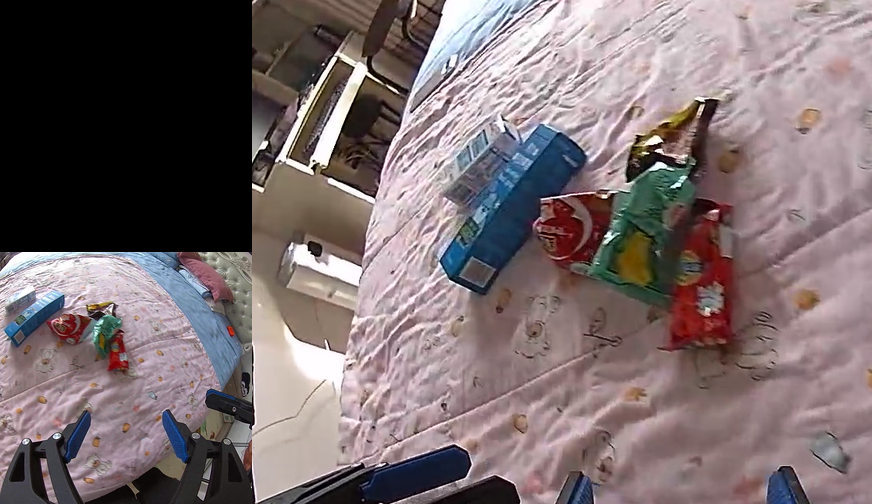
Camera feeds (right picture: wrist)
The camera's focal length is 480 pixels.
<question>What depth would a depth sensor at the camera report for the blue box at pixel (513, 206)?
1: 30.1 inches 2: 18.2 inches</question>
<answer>2: 18.2 inches</answer>
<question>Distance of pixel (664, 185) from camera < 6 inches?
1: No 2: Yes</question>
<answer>1: No</answer>
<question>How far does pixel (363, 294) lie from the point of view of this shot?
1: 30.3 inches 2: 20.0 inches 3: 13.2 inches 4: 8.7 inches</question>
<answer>1: 30.3 inches</answer>
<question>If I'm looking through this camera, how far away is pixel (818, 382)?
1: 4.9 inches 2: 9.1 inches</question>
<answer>2: 9.1 inches</answer>
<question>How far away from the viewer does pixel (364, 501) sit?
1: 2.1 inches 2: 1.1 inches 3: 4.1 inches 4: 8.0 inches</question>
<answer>4: 8.0 inches</answer>
